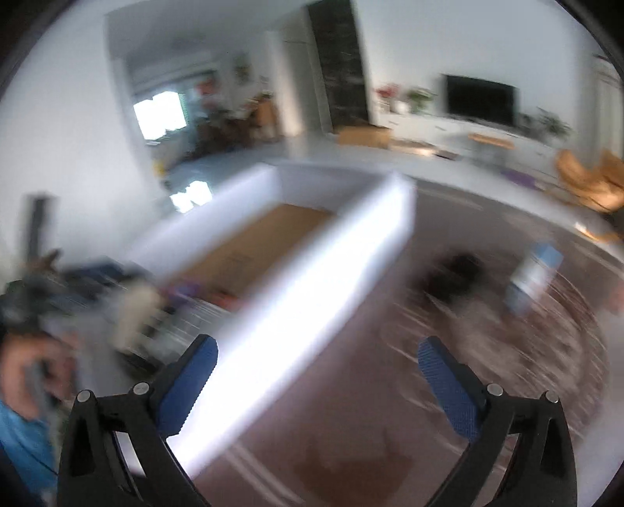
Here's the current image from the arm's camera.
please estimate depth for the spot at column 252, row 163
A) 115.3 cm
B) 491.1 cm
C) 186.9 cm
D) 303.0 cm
D
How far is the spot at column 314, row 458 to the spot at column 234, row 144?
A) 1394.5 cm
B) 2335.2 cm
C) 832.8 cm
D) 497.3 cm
D
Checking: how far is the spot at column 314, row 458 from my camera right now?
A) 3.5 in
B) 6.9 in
B
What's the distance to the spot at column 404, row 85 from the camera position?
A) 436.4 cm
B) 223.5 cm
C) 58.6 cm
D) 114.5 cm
B
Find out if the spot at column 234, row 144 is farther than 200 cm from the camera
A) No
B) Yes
B
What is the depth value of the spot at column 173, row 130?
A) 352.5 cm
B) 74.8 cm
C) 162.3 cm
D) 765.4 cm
A
